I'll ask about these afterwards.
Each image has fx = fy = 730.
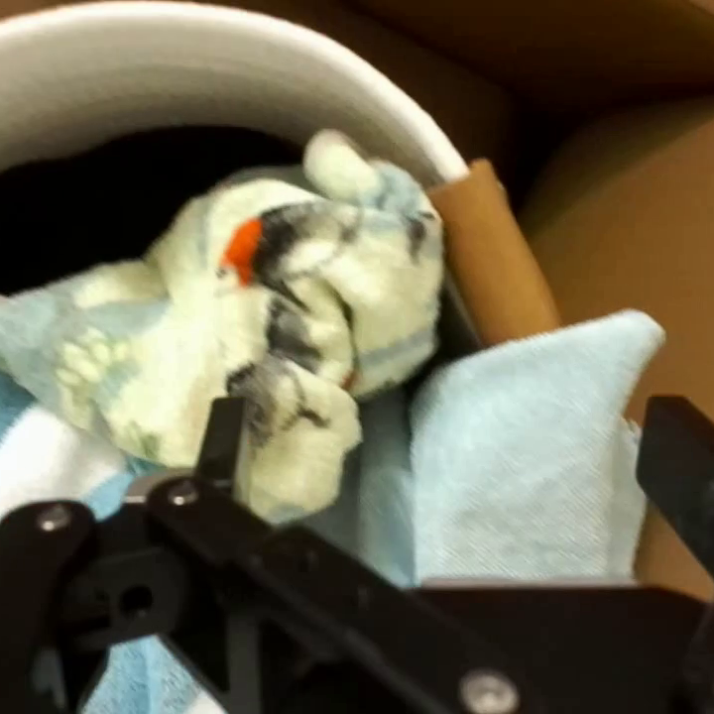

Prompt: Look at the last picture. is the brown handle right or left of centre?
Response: Right

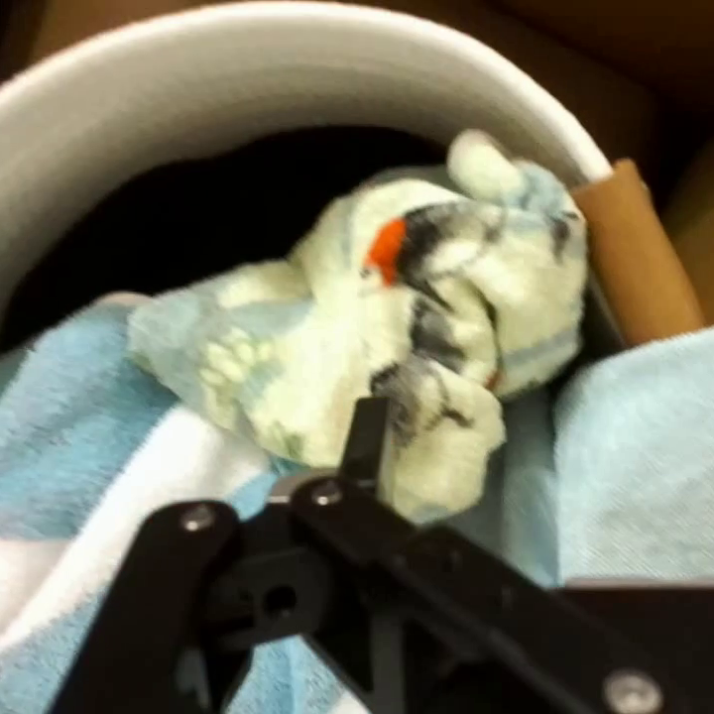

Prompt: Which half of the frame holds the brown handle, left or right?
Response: Right

